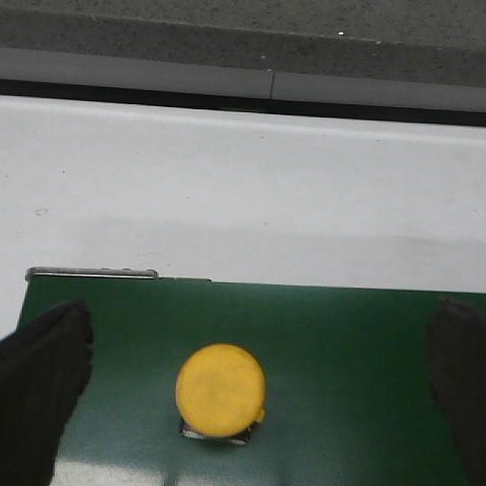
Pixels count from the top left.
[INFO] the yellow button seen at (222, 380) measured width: 3.7 cm
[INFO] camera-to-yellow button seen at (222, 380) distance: 21.3 cm
